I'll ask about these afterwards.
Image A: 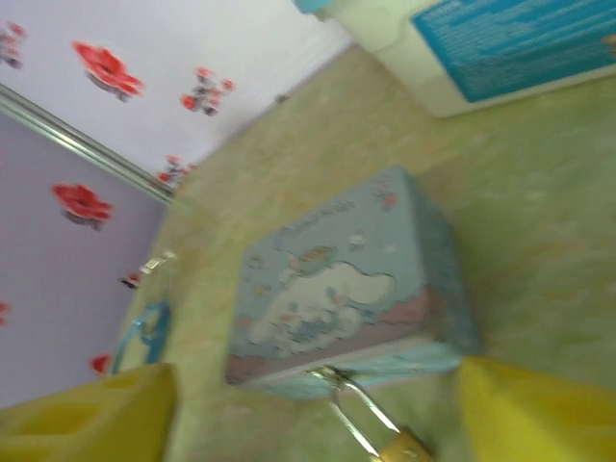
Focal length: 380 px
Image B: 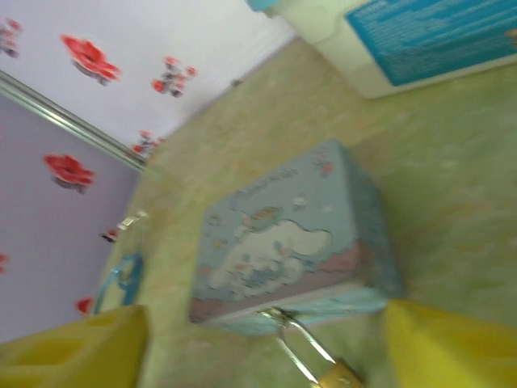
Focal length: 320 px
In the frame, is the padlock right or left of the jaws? right
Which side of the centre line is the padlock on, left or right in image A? right
